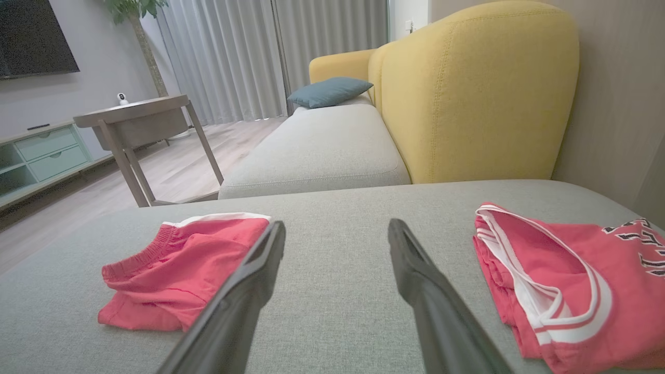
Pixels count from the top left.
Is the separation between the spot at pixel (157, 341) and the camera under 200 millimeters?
No
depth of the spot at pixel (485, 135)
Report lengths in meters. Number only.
0.540
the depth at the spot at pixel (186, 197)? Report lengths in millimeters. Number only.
1549
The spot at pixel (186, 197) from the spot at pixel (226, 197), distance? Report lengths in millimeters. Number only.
1002
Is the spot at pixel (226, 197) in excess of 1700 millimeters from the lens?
No
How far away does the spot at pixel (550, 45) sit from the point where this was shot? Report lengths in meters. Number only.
0.459
